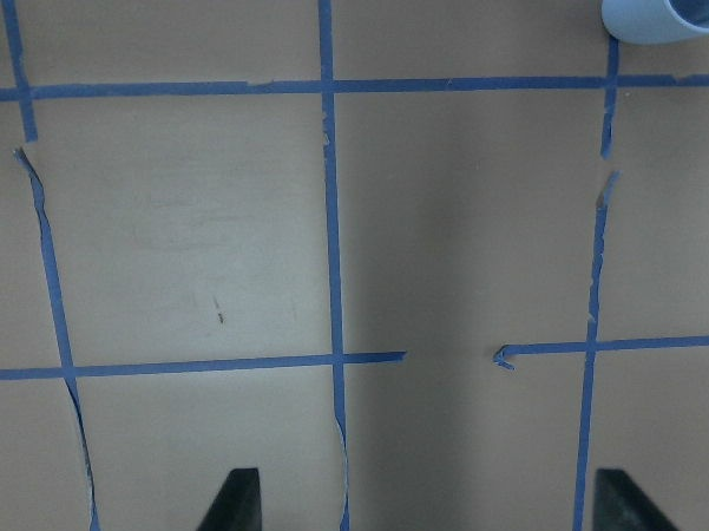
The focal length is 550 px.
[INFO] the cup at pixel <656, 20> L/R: right
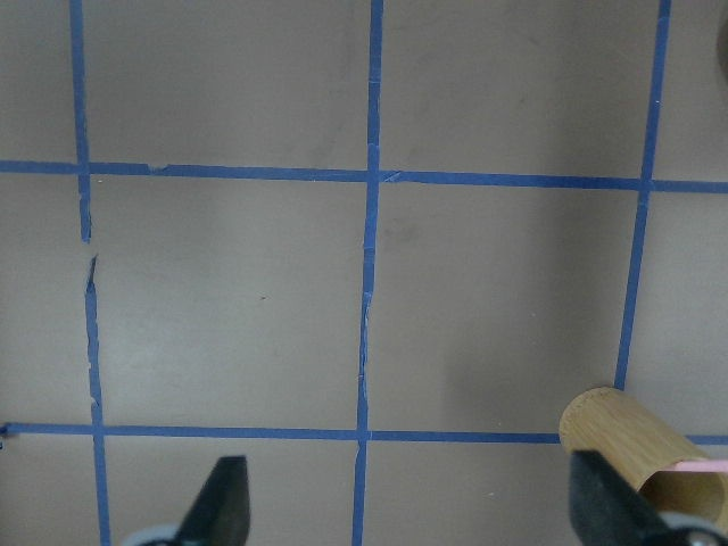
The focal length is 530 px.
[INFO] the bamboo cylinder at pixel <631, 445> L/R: right
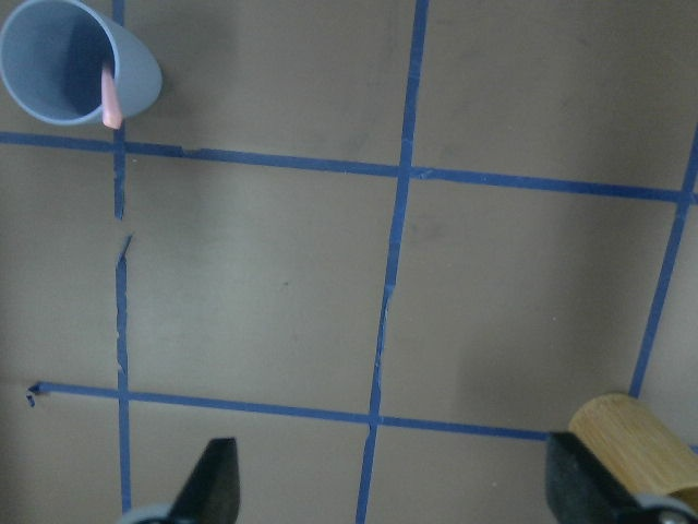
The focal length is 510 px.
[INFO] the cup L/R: left
